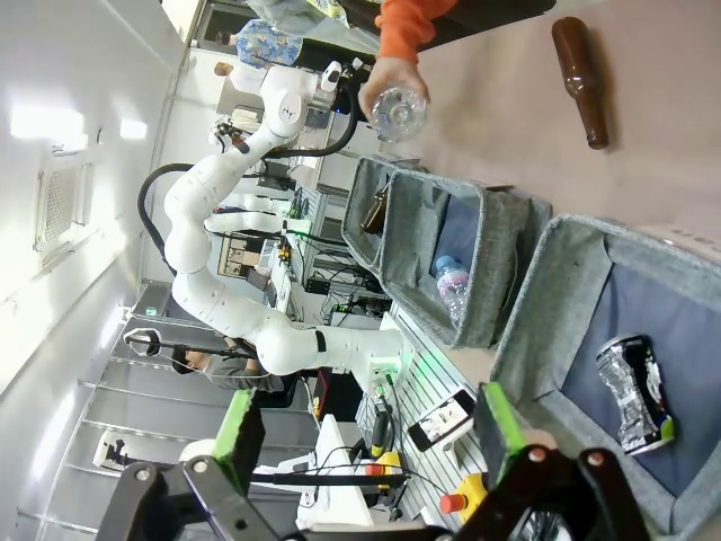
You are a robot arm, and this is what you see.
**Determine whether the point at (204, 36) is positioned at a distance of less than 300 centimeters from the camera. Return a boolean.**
false

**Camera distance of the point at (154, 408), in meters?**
3.579

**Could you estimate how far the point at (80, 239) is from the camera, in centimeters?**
294.0

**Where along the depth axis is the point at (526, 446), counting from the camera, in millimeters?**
98

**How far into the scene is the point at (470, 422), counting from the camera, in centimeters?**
73.9

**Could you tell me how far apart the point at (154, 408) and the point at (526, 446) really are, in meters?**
4.261

